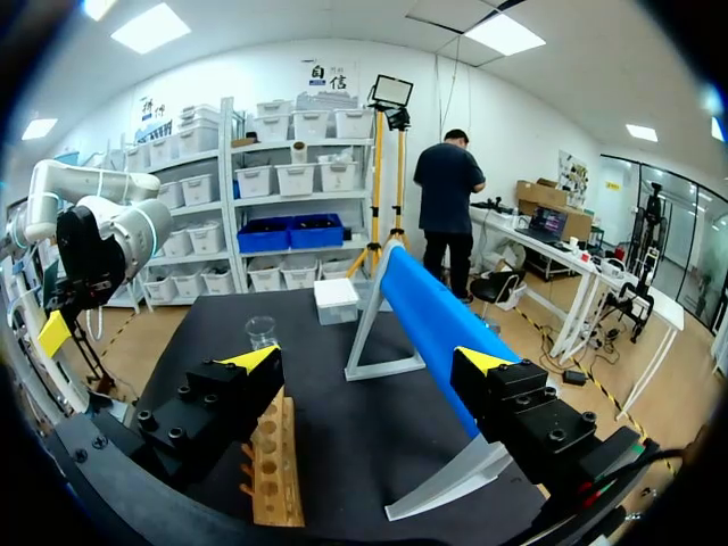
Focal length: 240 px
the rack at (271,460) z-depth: 7.7 inches
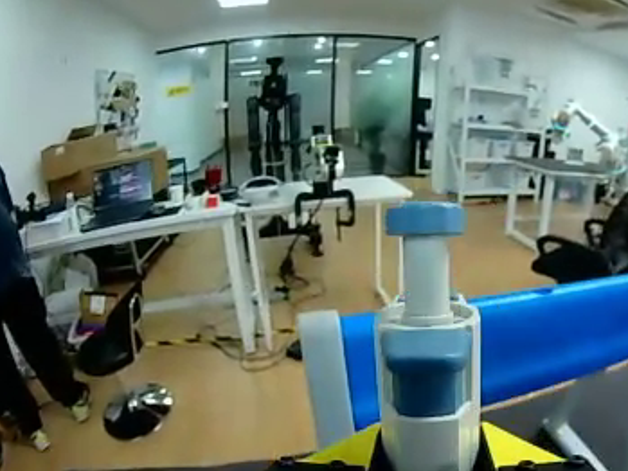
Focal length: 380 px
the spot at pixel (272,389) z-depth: 64.4 inches
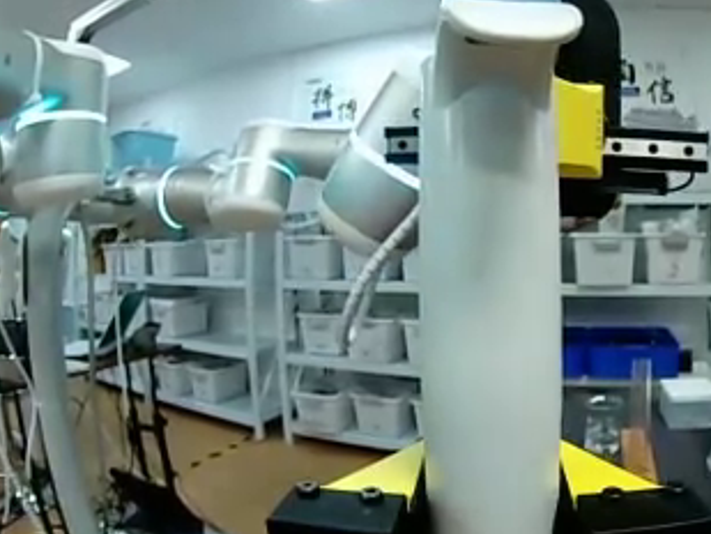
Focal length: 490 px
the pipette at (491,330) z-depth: 4.5 inches
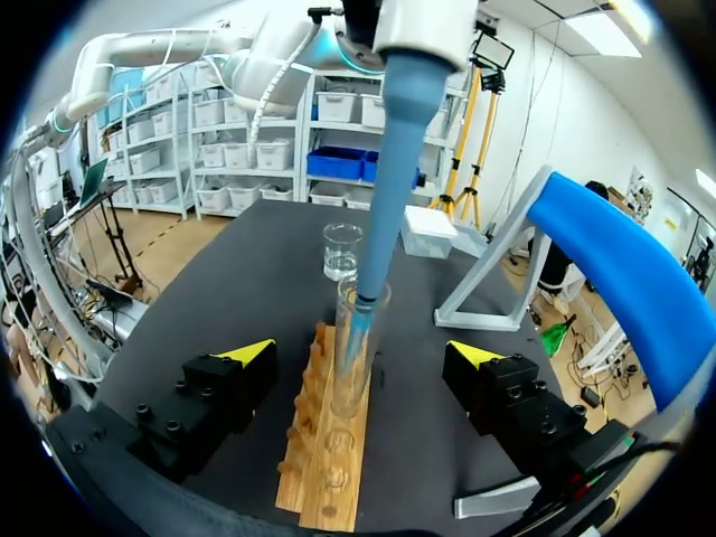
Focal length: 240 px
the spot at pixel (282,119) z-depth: 60.4 inches
